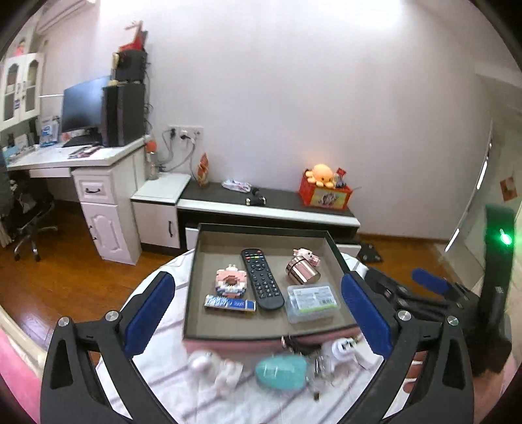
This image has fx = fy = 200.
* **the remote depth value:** 34.5 cm
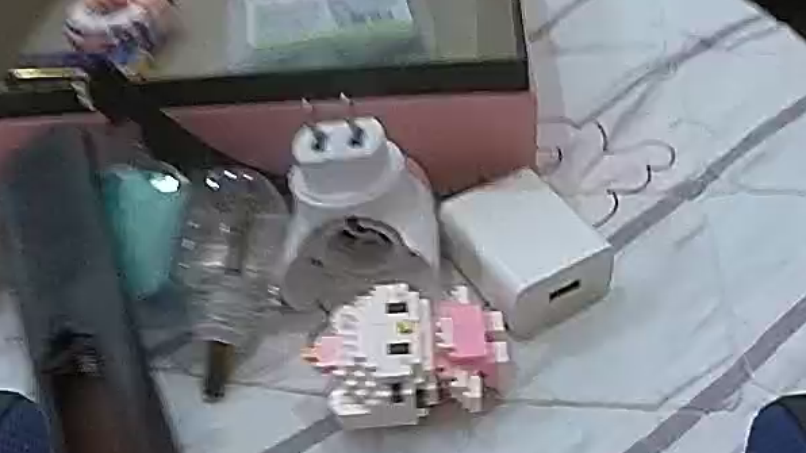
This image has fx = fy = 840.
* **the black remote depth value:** 24.2 cm
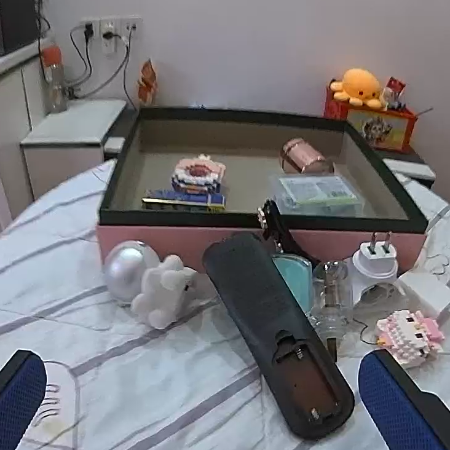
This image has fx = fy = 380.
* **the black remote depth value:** 23.4 cm
